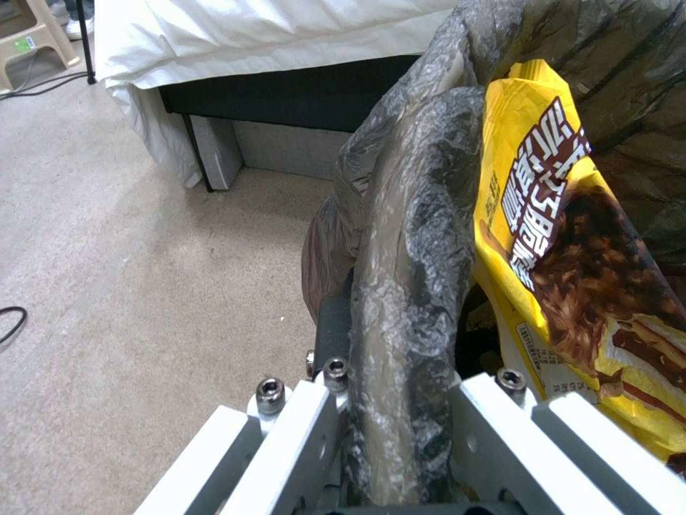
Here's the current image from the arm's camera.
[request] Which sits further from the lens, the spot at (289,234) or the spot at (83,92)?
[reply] spot at (83,92)
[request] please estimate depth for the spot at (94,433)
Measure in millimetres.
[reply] 568
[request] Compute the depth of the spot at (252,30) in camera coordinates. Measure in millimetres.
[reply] 527
